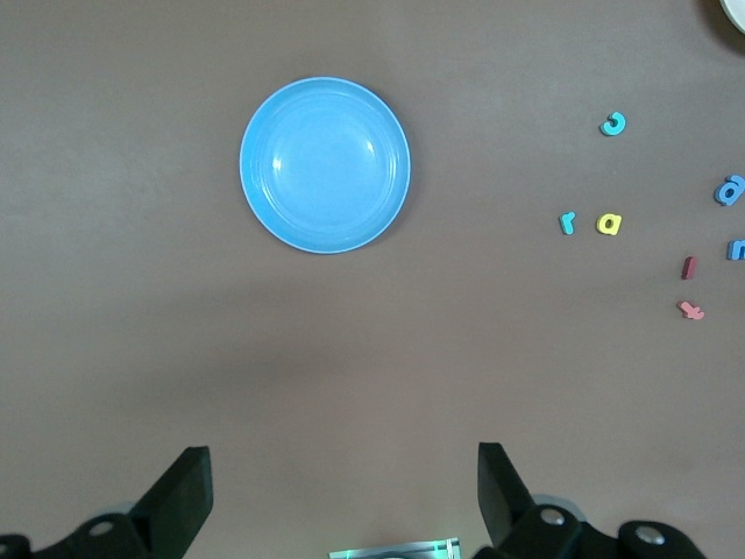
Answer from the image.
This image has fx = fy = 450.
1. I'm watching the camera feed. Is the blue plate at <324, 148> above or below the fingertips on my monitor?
above
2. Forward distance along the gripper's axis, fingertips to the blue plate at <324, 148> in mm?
384
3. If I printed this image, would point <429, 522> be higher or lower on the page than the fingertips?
lower
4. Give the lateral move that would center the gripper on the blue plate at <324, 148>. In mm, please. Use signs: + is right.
-51
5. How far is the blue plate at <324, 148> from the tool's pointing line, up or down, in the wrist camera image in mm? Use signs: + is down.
-189
